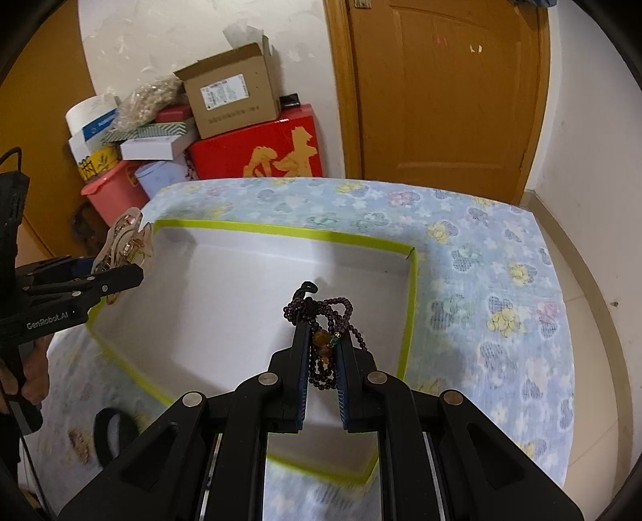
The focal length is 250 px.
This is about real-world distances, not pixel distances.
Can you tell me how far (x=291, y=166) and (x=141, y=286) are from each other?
2.016 ft

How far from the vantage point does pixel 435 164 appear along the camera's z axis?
0.84m

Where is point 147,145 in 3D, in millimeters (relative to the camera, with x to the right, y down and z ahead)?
(-491, -353, 510)

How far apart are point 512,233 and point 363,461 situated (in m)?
0.25

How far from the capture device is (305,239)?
19.3cm

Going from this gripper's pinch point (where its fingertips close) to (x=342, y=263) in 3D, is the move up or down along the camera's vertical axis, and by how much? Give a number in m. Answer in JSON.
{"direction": "up", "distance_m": 0.041}

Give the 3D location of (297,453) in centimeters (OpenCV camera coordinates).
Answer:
(-1.3, 10.9, 11.6)

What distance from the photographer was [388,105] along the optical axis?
66.6cm

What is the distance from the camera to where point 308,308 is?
13.0cm

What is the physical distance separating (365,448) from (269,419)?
86 mm

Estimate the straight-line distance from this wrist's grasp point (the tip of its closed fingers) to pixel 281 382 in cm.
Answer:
5.5

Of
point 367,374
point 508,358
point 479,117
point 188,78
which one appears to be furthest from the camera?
point 479,117

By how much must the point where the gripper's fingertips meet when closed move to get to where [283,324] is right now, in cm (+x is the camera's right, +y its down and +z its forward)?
(-2.8, 0.3, 4.5)

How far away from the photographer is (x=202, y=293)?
8.02 inches

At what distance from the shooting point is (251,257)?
0.22m

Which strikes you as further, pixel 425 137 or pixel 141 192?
pixel 425 137

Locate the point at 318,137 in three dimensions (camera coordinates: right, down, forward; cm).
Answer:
(-0.6, -47.3, 79.9)

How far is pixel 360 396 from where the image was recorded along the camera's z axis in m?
0.07

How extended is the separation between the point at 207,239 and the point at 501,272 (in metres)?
0.28

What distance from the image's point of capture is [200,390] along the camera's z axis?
146mm

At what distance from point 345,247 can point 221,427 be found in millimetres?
148

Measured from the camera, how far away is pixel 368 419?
0.06 metres

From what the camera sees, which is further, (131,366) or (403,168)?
(403,168)

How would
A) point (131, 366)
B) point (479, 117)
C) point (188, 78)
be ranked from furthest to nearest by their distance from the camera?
point (479, 117) → point (188, 78) → point (131, 366)

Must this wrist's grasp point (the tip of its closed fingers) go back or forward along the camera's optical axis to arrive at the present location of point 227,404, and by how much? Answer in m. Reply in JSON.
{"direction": "back", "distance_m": 0.061}

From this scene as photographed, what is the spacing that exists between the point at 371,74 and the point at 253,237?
0.73m

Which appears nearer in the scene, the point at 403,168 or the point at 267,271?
the point at 267,271
